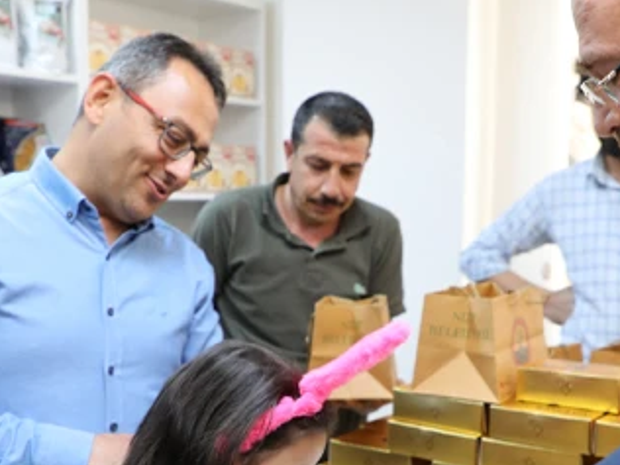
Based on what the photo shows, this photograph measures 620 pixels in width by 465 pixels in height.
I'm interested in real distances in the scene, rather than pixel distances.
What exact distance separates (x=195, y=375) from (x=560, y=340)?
6.26 ft

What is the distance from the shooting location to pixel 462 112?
10.4 feet

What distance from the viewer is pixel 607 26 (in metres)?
0.90

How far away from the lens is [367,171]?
11.1ft

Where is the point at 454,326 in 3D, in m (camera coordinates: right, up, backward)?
(0.30, -0.20, -1.71)

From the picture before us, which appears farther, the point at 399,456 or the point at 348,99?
the point at 348,99

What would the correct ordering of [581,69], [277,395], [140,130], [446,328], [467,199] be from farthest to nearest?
1. [467,199]
2. [446,328]
3. [140,130]
4. [277,395]
5. [581,69]

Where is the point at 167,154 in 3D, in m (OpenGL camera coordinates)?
(-0.24, 0.13, -1.48)

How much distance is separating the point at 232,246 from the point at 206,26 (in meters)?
1.86

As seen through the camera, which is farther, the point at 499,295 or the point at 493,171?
the point at 493,171

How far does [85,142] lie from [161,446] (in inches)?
23.2

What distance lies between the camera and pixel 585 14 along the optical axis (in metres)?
0.92

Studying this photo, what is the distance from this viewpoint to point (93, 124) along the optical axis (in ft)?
4.92

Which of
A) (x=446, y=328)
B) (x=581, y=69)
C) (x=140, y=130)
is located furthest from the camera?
(x=446, y=328)

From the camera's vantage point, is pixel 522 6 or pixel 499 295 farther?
pixel 522 6

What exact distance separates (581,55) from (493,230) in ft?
6.24

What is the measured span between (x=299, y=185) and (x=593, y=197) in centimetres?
97

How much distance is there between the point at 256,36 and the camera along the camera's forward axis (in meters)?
3.84

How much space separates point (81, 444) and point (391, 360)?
2.95 ft

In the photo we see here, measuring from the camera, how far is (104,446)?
49.5 inches

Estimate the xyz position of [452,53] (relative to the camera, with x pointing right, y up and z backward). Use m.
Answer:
(0.54, 0.67, -3.18)

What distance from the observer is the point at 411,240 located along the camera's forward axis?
3.30 metres

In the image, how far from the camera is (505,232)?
110 inches
